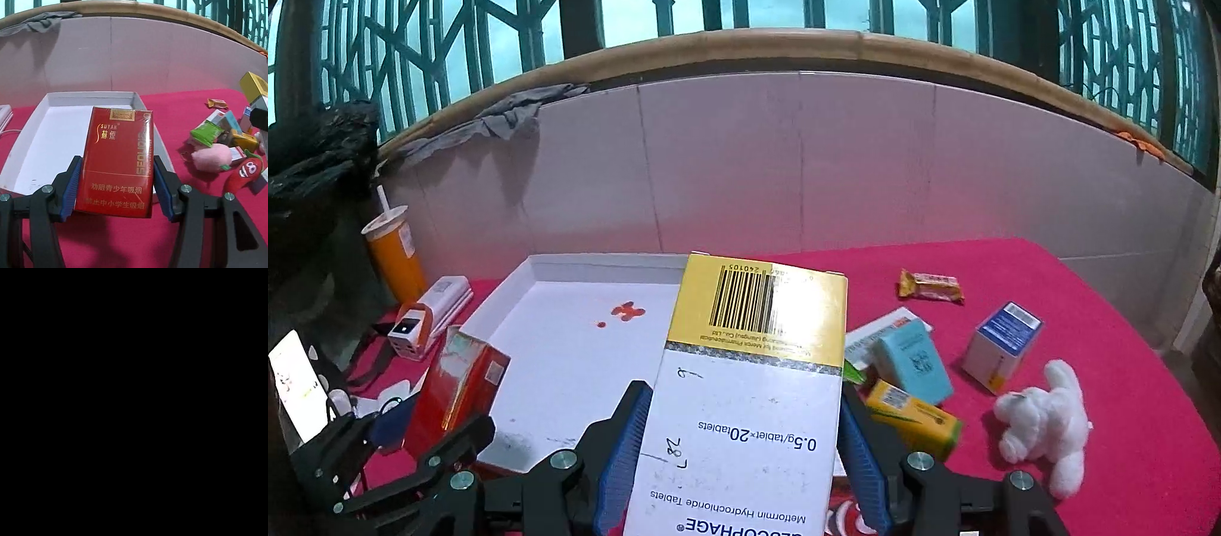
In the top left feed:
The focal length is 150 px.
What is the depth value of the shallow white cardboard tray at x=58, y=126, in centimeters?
33.9 centimeters
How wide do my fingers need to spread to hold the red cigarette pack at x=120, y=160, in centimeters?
5.0 centimeters
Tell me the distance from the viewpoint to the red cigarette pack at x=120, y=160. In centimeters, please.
10.4 centimeters
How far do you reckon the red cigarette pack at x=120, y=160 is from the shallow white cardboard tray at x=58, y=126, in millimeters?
273 millimeters
